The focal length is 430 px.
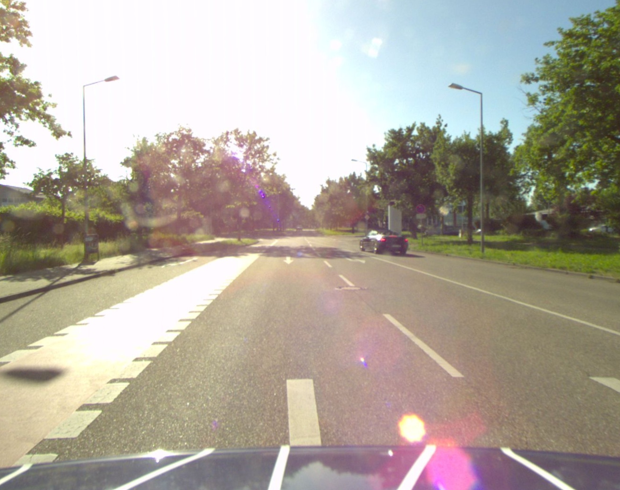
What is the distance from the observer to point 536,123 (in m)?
19.1

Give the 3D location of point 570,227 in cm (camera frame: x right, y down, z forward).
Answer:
(1970, -142, 3399)

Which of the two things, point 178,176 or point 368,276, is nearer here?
point 368,276

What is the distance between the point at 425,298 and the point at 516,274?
23.7 ft

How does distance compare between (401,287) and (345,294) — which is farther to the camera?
(401,287)

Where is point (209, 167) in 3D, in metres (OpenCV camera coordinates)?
(-10.46, -7.94, 43.24)

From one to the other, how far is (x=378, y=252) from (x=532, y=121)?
36.3 feet

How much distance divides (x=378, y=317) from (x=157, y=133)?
141 feet

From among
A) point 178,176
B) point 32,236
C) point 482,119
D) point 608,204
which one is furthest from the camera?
point 608,204

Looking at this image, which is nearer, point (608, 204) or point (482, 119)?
point (482, 119)

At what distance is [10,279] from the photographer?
13.4 meters

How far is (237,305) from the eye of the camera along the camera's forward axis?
9.30 m

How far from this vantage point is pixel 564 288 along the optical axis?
1223 cm

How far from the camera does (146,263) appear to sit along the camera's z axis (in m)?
19.9

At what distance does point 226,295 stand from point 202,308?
1770 millimetres

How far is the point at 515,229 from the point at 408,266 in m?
28.5

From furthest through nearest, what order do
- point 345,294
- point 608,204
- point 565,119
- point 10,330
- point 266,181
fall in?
point 608,204 > point 266,181 > point 565,119 > point 345,294 > point 10,330

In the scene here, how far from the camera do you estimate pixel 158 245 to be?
32512 millimetres

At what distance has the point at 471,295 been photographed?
10625mm

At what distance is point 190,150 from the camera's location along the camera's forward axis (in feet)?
138

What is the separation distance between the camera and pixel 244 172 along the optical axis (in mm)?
37457

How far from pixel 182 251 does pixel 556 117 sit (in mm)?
21591

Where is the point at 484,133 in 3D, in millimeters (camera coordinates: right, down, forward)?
(10406, -6780, 26432)
